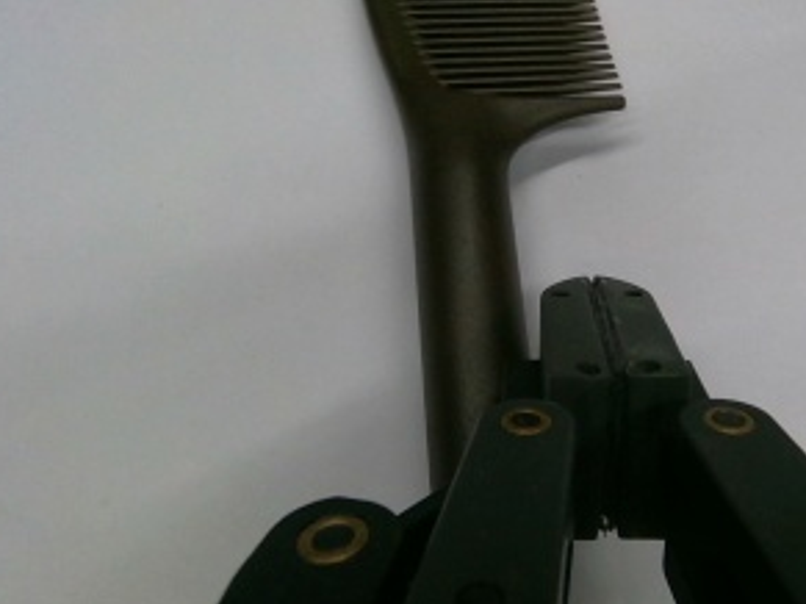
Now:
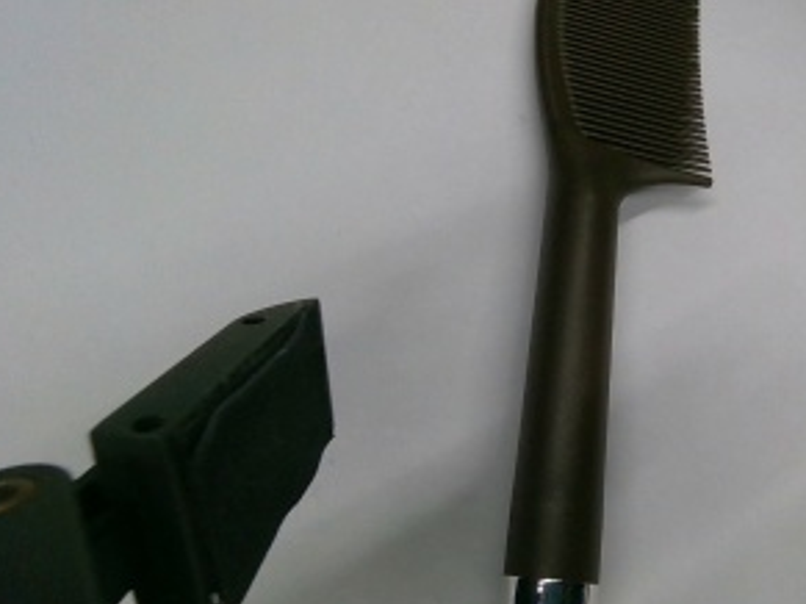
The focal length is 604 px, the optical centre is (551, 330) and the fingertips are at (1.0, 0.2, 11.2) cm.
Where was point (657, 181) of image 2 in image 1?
[551, 122]
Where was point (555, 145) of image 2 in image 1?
[409, 111]
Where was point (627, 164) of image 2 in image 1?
[508, 114]
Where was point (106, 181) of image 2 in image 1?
out of view
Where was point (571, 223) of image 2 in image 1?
[445, 210]
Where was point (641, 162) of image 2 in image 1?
[523, 100]
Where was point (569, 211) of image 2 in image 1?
[439, 197]
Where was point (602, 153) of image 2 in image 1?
[471, 106]
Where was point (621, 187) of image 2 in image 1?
[506, 147]
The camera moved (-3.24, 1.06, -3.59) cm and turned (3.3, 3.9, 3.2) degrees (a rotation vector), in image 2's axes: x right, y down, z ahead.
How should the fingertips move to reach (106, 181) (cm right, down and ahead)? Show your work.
In image 1: out of view, so can't triangulate
Depth by eye ~ 14.6 cm
Right of the camera = (x - centre x) * depth / focal length = (106 - 551) * 14.6 / 604 = -10.8 cm
Down from the camera = (y - centre y) * depth / focal length = (181 - 330) * 14.6 / 604 = -3.6 cm
From the fingertips = (right, down, depth) - fingertips = (-10.8, -3.6, 14.6) - (1.0, 0.2, 11.2) = (-11.8, -3.8, 3.4) cm
Would the fingertips close on that exact spot? no
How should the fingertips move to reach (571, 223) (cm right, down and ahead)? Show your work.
In image 1: (445, 210)
Lens distortion: small
Corrected for the turn = (445, 210) rotated by (-3.3, -3.9, -3.2) degrees = (398, 252)
Shift in x = 398 - 571 = -173 px
Pixels from centre = 398 - 551 = -153 px
Depth = (focal length * move right - pixels from centre * move ahead) / shift = (604 * (-3.24) - (-153) * (-3.59)) / (-173) = (-1956.96 - 549.27) / (-173) = -2506.23 / (-173) = 14.5 cm
Right of the camera = (x - centre x) * depth / focal length = (571 - 551) * 14.5 / 604 = 0.5 cm
Down from the camera = (y - centre y) * depth / focal length = (223 - 330) * 14.5 / 604 = -2.6 cm
From the fingertips = (right, down, depth) - fingertips = (0.5, -2.6, 14.5) - (1.0, 0.2, 11.2) = (-0.5, -2.8, 3.3) cm
Would the fingertips close on that exact spot? no
